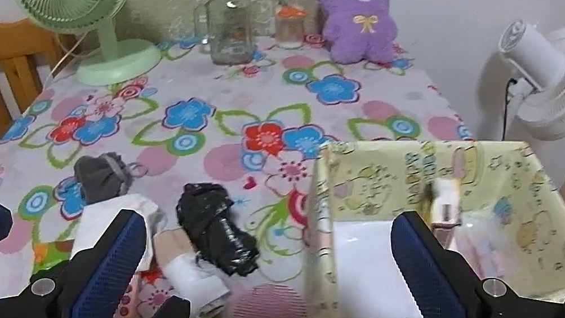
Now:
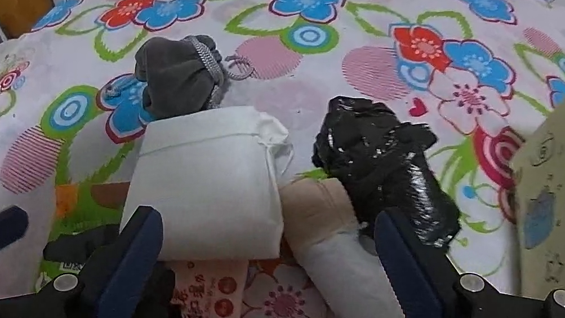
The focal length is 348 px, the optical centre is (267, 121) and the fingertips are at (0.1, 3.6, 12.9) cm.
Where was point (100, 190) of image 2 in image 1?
[60, 244]
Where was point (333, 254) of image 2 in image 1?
[179, 268]
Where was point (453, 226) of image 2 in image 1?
[250, 250]
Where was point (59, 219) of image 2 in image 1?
[38, 263]
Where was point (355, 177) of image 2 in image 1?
[191, 228]
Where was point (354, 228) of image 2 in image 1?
[192, 254]
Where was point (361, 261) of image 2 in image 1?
[193, 271]
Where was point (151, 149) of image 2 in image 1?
[85, 220]
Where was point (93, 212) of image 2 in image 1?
[57, 255]
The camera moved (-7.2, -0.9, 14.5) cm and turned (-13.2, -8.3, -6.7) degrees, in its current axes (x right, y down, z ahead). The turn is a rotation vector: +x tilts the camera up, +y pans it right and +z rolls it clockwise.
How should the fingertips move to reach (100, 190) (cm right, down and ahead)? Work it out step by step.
Match in image 1: (60, 244)
Lens distortion: too large to triangulate
Estimated depth: about 16.3 cm
Right of the camera: about -8.7 cm
Down from the camera: about 3.6 cm
Offset = (right, down, depth) - fingertips = (-8.7, 3.6, 16.3) - (0.1, 3.6, 12.9) = (-8.8, 0.0, 3.4) cm
Between the fingers? no
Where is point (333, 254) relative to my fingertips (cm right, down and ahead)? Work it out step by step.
Match in image 1: (179, 268)
Lens distortion: too large to triangulate
Estimated depth: about 14.4 cm
Right of the camera: about 2.9 cm
Down from the camera: about 5.8 cm
Offset = (right, down, depth) - fingertips = (2.9, 5.8, 14.4) - (0.1, 3.6, 12.9) = (2.8, 2.2, 1.5) cm
Between the fingers? no
